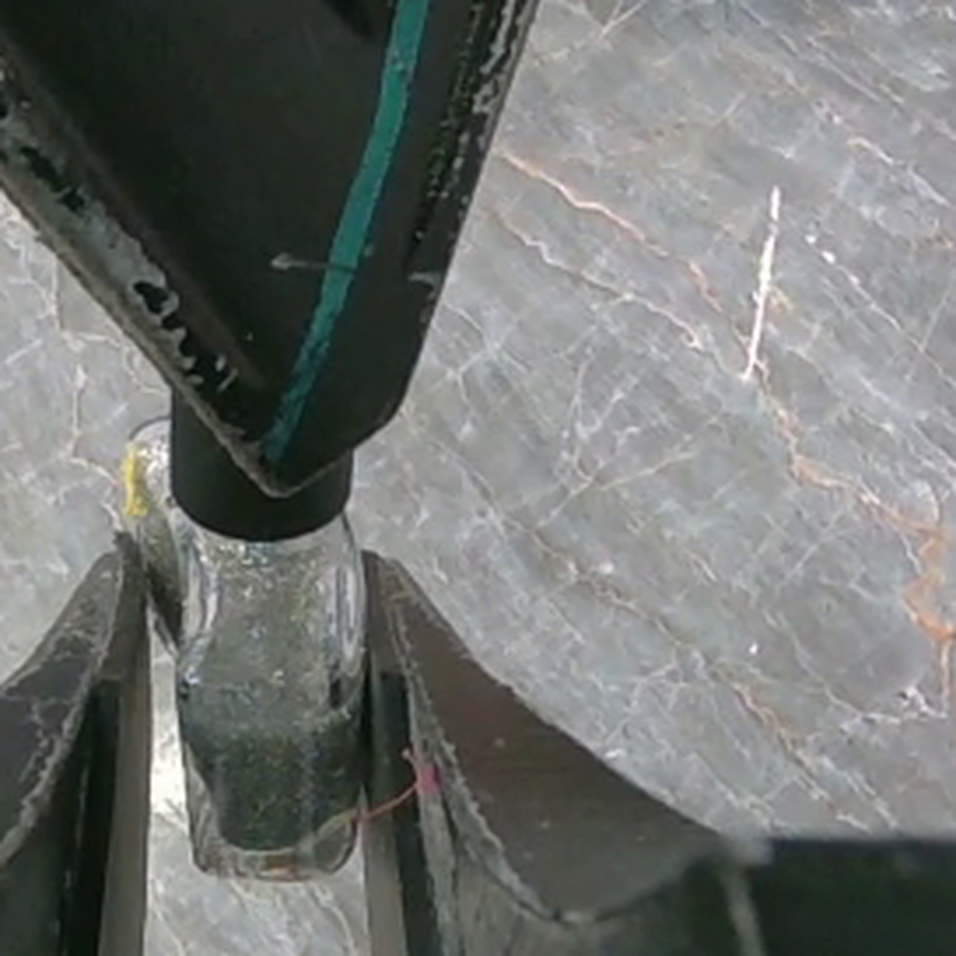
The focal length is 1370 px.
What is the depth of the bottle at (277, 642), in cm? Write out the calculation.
Actual size ≈ 1.7 cm
Edge pixels: (176, 663), (361, 626)
Size in pixels = √((361 − 176)² + (663 − 626)²) = 189 px
Distance from the camera = focal length × actual size / size in pixels = 1370 × 1.7 / 189 = 12.3 cm
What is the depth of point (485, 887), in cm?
7.1
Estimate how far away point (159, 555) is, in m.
0.13
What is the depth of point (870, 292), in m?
0.38
